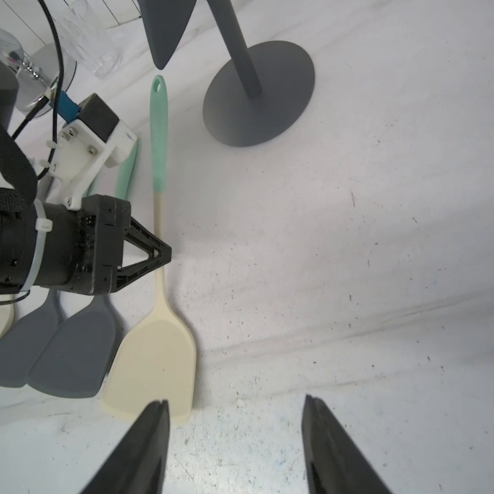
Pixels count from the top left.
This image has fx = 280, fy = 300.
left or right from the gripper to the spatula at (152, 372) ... Left
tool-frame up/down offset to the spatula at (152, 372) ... Down by 5.5 in
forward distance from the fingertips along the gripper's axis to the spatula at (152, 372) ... 5.6 in
